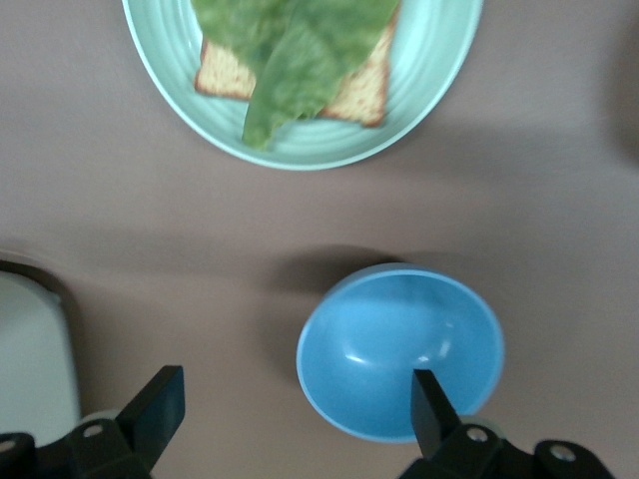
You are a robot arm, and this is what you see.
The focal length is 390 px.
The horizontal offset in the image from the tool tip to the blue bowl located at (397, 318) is 6.9 centimetres to the right.
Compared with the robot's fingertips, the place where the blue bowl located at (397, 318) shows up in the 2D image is higher.
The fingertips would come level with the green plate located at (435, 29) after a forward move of 8.2 centimetres.
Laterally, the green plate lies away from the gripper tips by 7.8 centimetres to the right.
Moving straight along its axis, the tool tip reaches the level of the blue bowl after 13.7 centimetres.
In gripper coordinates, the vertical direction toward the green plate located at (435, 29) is up.
